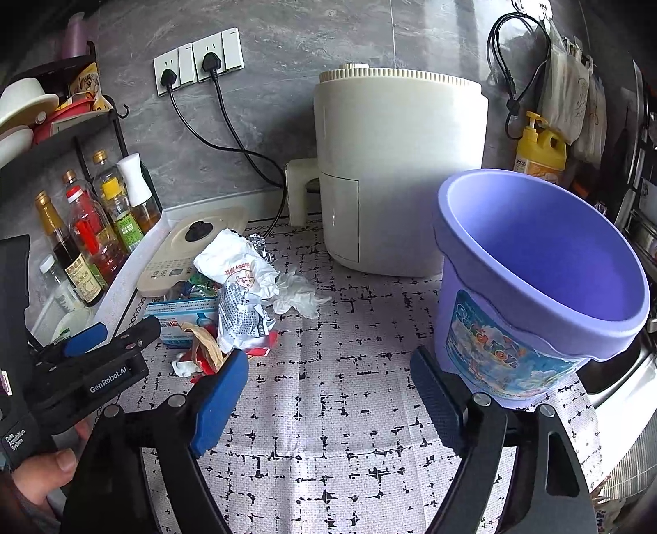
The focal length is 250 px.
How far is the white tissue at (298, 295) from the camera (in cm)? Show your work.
Real size ≈ 4.8 cm
Edge pixels: (285, 313), (309, 282)
Apparent size = √((309 - 285)² + (313 - 282)²) = 39 px
Distance = focal length × real size / apparent size = 250 × 4.8 / 39 = 30.8 cm
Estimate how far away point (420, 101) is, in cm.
17.3
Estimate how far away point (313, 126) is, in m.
0.388
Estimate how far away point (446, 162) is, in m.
0.211
